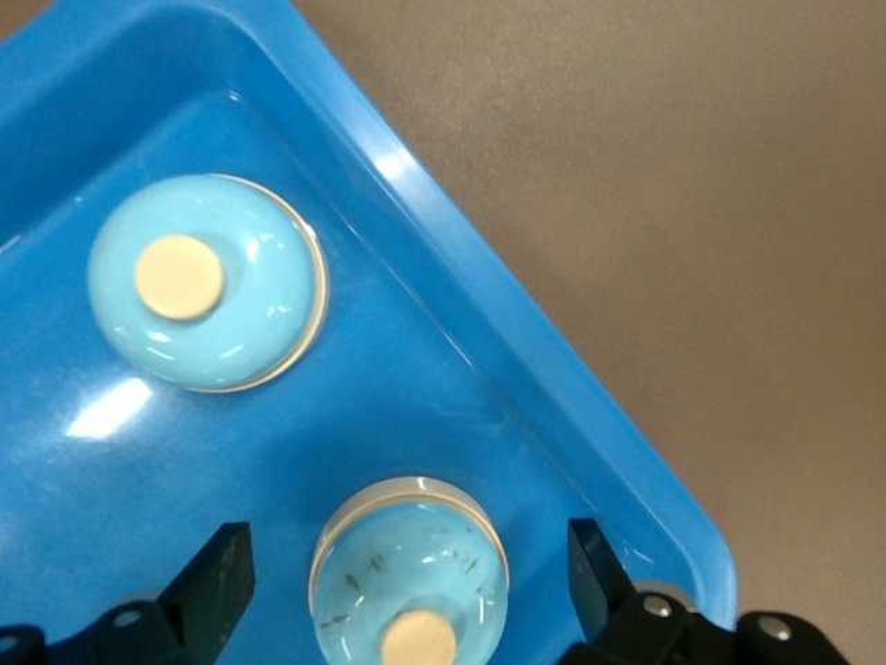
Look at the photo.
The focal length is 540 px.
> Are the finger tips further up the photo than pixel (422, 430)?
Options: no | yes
no
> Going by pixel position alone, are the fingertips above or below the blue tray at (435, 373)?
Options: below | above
below
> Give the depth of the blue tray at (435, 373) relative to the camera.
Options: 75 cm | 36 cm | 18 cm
18 cm
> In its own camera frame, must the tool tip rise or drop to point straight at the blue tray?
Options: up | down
up
